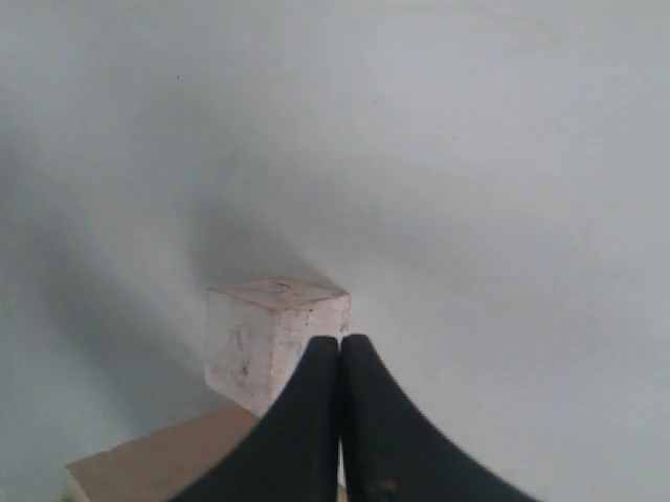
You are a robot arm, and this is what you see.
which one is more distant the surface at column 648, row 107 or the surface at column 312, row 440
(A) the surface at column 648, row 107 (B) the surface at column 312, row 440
A

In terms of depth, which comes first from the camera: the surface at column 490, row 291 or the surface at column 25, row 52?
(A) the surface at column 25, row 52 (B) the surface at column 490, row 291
B

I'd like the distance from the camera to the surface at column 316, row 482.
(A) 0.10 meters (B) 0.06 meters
B

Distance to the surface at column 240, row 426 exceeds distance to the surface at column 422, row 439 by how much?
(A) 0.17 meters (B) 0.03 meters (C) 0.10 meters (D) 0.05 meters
A

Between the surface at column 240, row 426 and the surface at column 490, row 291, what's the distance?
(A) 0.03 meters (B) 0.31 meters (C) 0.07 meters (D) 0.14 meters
D

